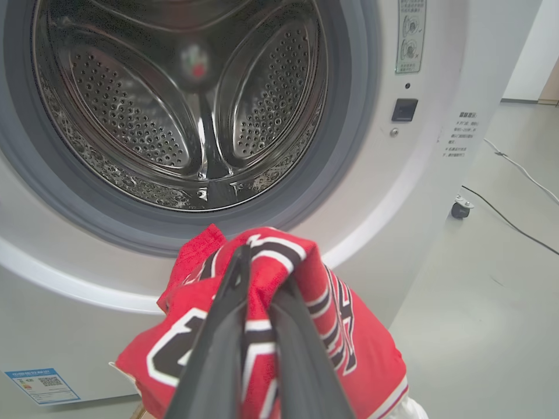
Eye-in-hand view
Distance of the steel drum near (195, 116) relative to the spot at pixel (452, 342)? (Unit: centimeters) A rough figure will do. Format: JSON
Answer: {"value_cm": 70}
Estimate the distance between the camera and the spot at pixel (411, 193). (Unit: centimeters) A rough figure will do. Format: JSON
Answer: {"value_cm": 32}
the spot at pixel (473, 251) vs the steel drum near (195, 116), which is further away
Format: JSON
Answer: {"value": "spot at pixel (473, 251)"}
